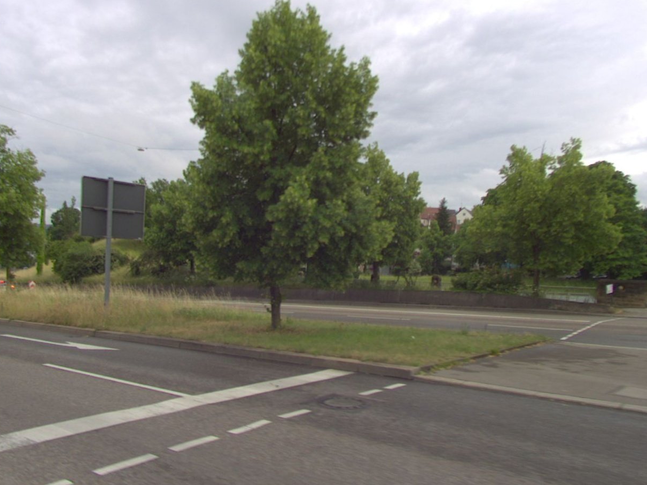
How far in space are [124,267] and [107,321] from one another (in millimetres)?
48400

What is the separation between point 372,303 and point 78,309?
840 inches

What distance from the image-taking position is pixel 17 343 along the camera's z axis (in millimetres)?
12719

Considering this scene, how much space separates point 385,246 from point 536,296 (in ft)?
60.9

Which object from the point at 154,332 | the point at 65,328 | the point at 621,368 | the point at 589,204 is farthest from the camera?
the point at 589,204

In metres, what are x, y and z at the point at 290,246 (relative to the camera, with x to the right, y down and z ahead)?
(-0.73, 0.09, 11.75)

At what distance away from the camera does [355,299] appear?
116ft

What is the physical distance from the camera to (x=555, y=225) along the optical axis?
28215 mm

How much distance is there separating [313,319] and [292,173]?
11676 mm

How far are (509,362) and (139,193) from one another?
40.6 ft

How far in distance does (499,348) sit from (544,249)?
19364 mm

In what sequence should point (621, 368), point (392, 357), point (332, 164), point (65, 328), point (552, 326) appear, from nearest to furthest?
point (392, 357) → point (621, 368) → point (332, 164) → point (65, 328) → point (552, 326)

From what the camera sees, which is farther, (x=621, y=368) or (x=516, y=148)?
(x=516, y=148)

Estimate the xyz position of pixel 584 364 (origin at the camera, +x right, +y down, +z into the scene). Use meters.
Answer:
(5.13, 2.36, 10.97)

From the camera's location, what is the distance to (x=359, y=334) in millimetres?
15093

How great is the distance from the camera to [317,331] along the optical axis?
1573 centimetres

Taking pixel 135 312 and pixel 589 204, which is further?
pixel 589 204

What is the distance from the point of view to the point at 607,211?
30.7 meters

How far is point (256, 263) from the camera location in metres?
13.1

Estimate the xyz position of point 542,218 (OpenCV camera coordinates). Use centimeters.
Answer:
(1113, -118, 2848)

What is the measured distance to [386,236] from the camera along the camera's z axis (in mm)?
14341

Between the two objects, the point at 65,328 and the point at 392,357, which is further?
the point at 65,328

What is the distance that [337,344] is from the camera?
11252mm
